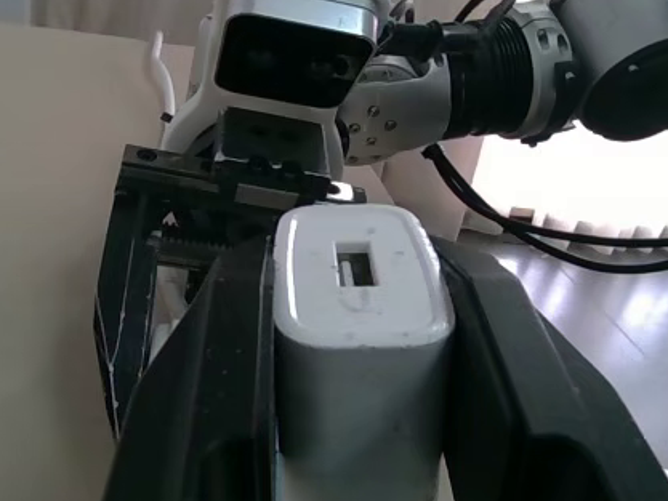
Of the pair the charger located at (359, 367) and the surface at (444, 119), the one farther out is the surface at (444, 119).
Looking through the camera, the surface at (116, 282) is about 6.1 in away.
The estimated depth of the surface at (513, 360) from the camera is 2.6 in.
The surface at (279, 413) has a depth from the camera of 3.1 in.
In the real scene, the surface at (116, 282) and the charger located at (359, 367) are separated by 3.9 in, point to point.
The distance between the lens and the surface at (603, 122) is 11.6 in.
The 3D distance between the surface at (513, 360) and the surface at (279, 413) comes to 1.2 in.
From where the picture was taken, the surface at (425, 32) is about 10.7 in away.
